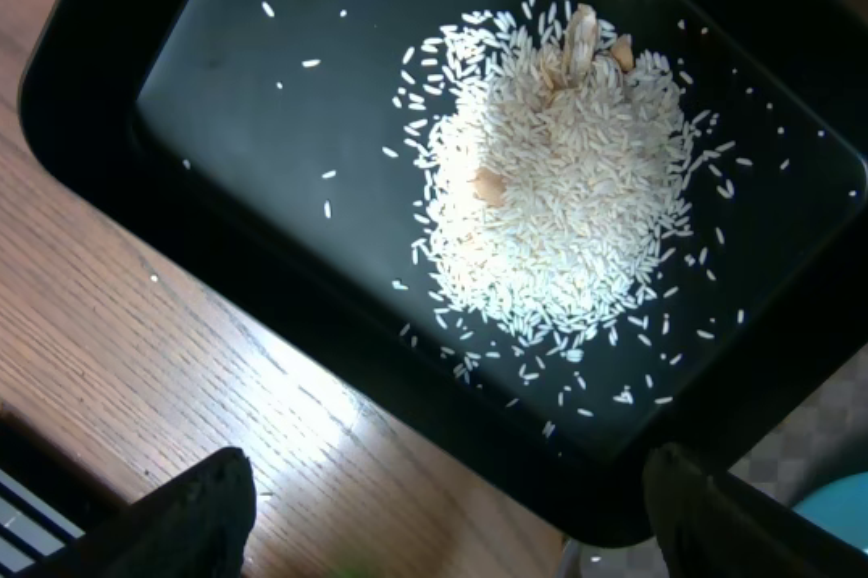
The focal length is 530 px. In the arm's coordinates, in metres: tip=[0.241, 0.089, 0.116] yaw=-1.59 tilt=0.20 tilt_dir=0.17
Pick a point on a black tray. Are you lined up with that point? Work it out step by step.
Black tray: pixel (834, 255)
Where the gripper would land: (456, 293)
Gap right in the image ≈ 0.146 m
Gap up in the image ≈ 0.020 m
Image right, in the arm's axes = (cos(yaw), sin(yaw)) = (cos(-1.59), sin(-1.59)) = (-0.019, -1.000)
Image up, in the arm's axes = (-sin(yaw), cos(yaw)) = (1.000, -0.019)
Move = gap right × image right + gap up × image up = 0.146 × (-0.019, -1.000) + 0.020 × (1.000, -0.019) = (0.017, -0.146) m
Target = tip + move = (0.241, 0.089) + (0.017, -0.146) = (0.258, -0.057) m
Length of the move = √(0.017² + (-0.146)²) = 0.147 m
Lined up (within 0.02 m)? 0.147 ≥ 0.02, so no
